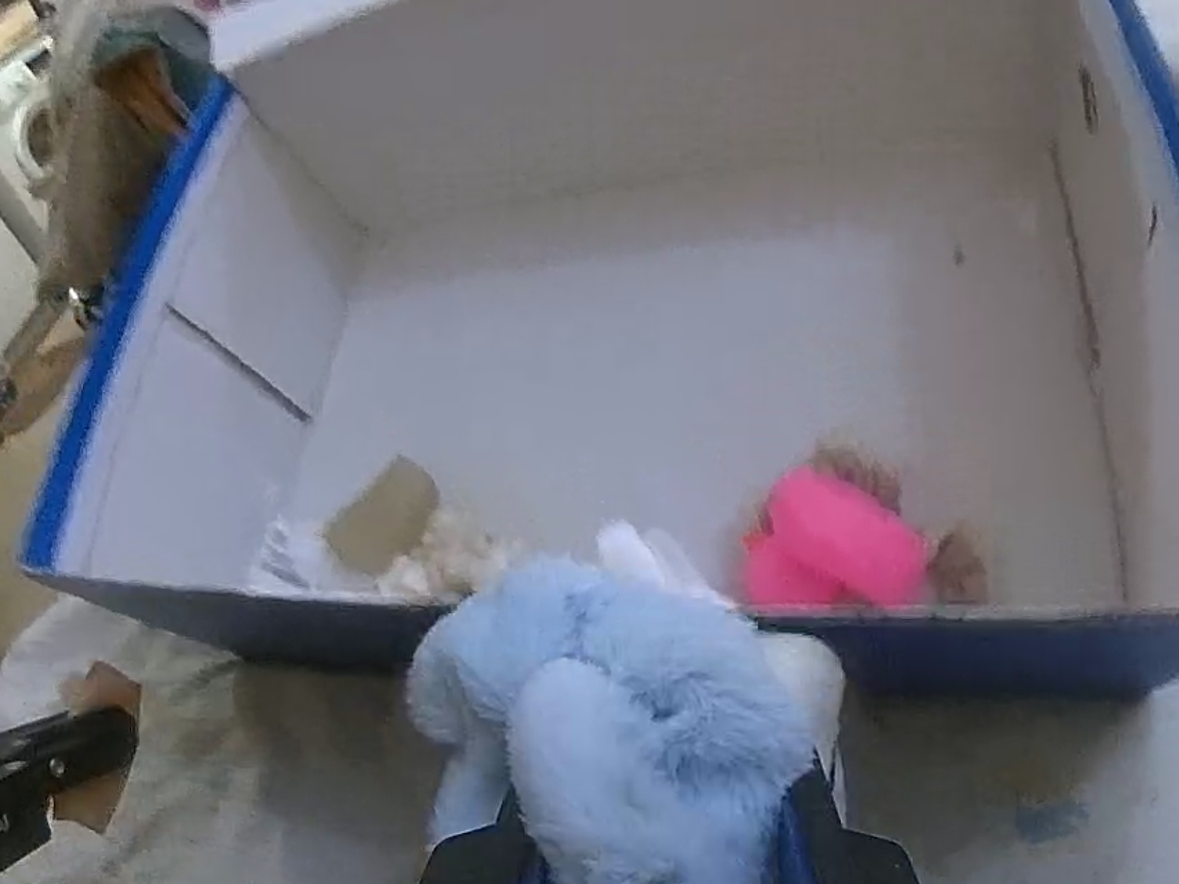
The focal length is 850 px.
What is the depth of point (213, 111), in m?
0.28
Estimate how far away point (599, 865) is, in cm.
9.8
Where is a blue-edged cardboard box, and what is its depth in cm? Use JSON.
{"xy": [615, 210], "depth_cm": 34.5}
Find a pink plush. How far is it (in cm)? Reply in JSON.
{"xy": [822, 522], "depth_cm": 22.7}
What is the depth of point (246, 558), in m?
0.32
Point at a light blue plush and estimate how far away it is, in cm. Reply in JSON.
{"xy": [638, 721], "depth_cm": 11.0}
